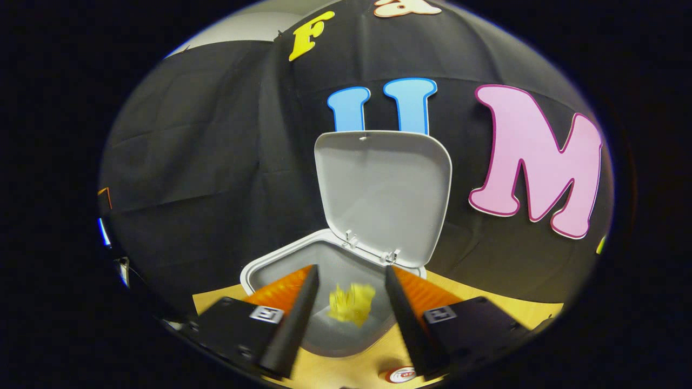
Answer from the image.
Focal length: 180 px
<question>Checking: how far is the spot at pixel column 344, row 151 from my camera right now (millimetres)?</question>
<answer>218</answer>
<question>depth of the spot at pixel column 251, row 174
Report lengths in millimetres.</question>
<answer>708</answer>
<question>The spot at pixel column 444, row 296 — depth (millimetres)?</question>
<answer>81</answer>
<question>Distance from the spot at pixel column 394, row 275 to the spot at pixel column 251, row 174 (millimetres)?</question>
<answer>787</answer>
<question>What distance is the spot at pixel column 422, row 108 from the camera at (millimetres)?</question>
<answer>304</answer>
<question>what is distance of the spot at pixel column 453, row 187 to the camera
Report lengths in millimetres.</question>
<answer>329</answer>
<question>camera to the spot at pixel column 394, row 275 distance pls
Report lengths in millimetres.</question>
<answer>126</answer>
